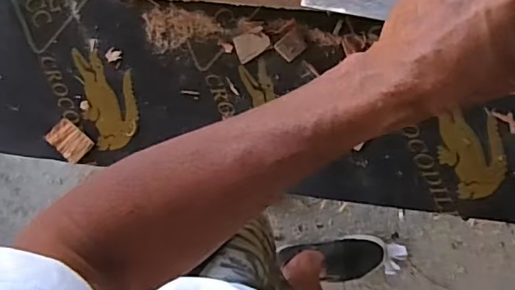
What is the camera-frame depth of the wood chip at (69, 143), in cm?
52.8
